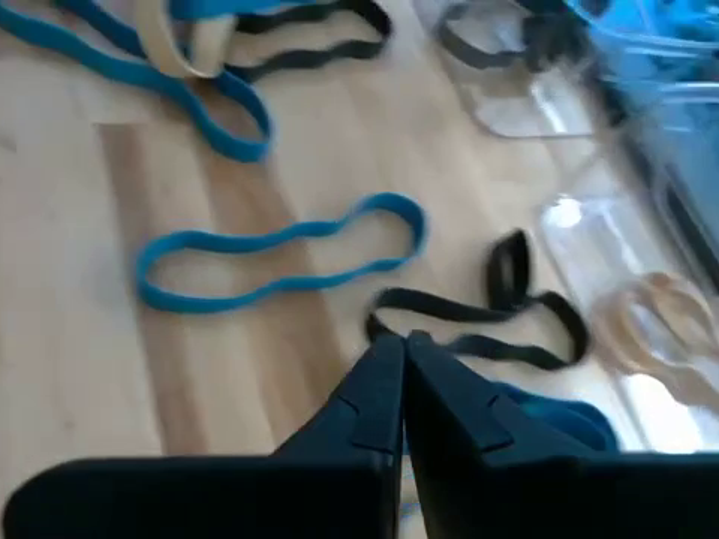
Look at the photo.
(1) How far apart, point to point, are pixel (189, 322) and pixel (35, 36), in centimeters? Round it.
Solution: ~17 cm.
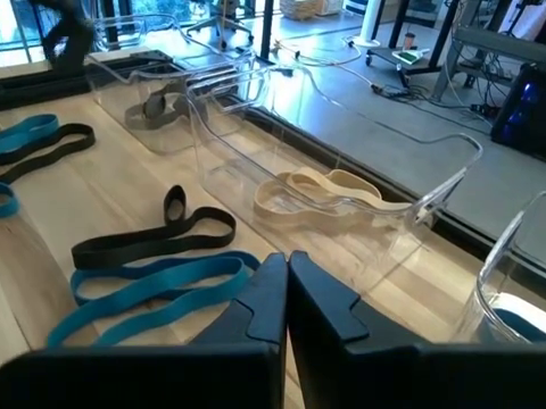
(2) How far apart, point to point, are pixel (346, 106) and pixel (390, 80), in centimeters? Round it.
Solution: ~74 cm.
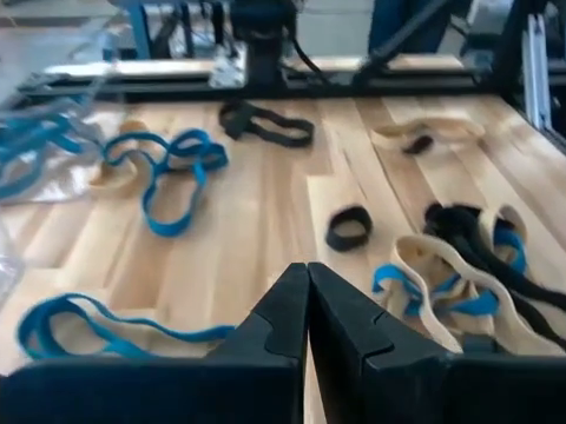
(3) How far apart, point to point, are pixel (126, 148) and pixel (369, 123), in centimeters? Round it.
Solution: ~32 cm.
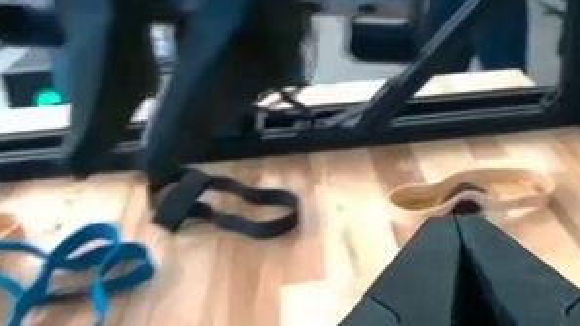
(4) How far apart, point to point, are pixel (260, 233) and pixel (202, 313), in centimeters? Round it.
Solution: ~9 cm.
